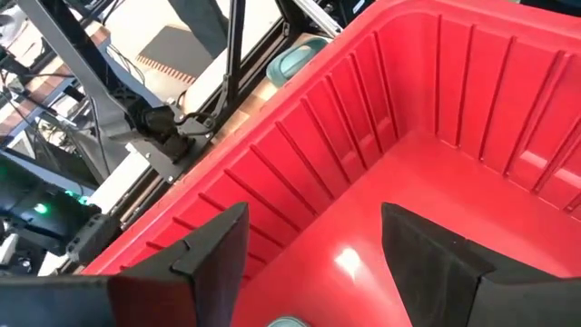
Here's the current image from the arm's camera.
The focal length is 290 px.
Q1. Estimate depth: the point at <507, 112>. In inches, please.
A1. 10.7 inches

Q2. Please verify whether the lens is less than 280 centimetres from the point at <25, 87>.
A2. Yes

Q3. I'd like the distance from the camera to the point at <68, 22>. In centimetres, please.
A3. 36.6 centimetres

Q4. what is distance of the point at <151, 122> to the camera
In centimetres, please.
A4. 50.6 centimetres

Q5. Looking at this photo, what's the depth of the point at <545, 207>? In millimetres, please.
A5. 317 millimetres

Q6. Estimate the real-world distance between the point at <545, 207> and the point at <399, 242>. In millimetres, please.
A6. 333 millimetres

